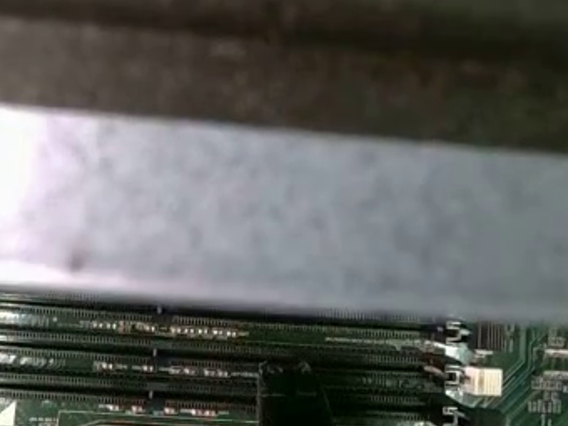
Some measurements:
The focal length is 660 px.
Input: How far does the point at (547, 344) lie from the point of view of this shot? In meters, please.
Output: ~0.185 meters
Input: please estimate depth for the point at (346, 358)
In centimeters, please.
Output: ~17.6 centimeters
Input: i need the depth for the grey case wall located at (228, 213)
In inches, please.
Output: ~1.0 inches
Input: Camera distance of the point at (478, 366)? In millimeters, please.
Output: ~164 millimeters
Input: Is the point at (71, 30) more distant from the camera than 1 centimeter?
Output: yes
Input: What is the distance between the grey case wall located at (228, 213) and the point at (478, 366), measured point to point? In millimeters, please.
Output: ~152 millimeters
